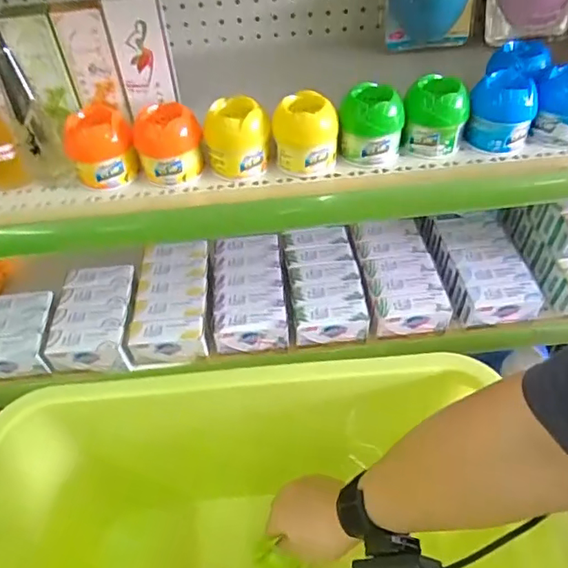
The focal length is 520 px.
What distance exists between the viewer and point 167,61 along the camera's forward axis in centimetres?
56.3

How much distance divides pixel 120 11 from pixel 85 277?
0.386 metres

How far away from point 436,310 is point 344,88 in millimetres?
373

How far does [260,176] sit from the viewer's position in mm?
542

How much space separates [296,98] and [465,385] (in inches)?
13.12

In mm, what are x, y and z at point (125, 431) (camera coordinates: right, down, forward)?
(-172, 160, 564)

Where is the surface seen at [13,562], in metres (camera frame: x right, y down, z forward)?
(-0.269, 0.276, 0.518)

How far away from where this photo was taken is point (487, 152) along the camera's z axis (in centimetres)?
54.8

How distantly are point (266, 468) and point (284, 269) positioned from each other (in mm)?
278

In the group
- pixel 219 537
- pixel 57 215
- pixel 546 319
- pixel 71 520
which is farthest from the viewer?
pixel 546 319

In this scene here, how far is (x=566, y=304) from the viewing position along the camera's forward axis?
2.389 ft

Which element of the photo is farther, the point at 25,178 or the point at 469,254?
the point at 469,254

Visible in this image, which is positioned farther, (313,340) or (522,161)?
(313,340)

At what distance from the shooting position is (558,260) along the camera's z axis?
2.425 ft

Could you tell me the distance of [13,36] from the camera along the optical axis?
51.9cm

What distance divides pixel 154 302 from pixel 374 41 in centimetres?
50.9

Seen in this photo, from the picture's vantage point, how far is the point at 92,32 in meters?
0.528

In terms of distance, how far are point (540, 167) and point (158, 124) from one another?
390 millimetres

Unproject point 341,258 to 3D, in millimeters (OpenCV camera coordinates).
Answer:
(86, -38, 775)

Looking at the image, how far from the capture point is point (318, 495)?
1.618ft

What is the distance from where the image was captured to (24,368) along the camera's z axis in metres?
0.687

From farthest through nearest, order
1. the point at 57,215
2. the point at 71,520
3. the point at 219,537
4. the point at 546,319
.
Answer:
1. the point at 546,319
2. the point at 219,537
3. the point at 71,520
4. the point at 57,215

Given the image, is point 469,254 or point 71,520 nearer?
point 71,520
